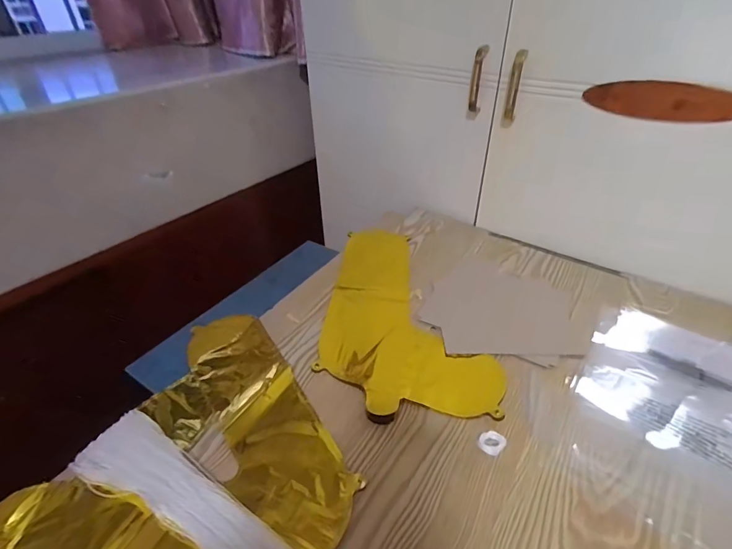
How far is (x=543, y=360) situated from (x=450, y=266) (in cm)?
23.2

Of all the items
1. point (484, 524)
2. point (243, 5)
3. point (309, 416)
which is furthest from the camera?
point (243, 5)

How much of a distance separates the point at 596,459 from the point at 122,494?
1.651 feet

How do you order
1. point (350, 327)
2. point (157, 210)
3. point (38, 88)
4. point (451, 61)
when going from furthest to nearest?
1. point (38, 88)
2. point (157, 210)
3. point (451, 61)
4. point (350, 327)

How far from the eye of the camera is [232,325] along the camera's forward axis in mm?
602

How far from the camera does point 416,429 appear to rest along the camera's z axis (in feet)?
1.50

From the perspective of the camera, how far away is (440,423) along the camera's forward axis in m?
0.46

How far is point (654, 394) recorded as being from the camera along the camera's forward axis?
0.48 meters

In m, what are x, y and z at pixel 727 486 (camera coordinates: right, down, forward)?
(0.371, 0.217, 0.402)

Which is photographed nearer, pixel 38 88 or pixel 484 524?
pixel 484 524

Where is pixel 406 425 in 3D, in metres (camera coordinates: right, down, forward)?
(0.048, 0.178, 0.461)

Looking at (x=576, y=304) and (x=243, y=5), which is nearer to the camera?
(x=576, y=304)

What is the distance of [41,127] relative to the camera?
612 millimetres

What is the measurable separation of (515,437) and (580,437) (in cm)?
7.4

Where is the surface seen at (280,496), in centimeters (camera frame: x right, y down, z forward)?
(-8.7, 22.6, 39.8)

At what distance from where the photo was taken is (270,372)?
0.52 meters

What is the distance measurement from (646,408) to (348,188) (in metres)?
0.78

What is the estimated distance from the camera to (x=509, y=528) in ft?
1.23

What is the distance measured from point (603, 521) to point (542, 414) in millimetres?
116

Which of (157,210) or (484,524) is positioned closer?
(484,524)

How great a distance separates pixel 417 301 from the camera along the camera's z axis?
631 mm

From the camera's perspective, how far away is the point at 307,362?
53.7 centimetres

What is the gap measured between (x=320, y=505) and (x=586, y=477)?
0.911 ft
